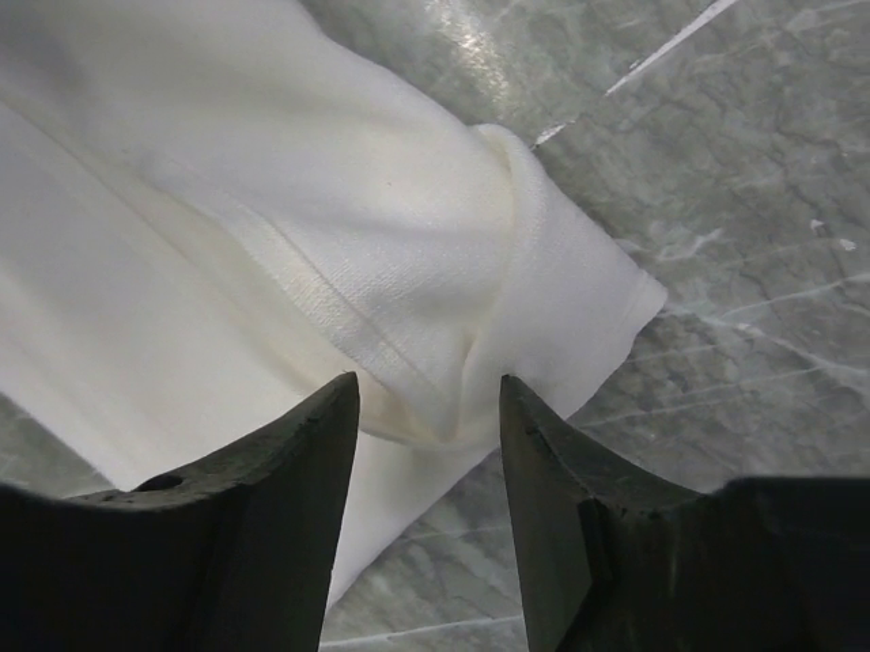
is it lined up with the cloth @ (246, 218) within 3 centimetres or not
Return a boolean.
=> false
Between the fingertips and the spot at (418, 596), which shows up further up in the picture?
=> the fingertips
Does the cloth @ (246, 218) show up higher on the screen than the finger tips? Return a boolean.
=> true
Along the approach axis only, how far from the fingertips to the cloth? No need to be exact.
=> ~4 centimetres
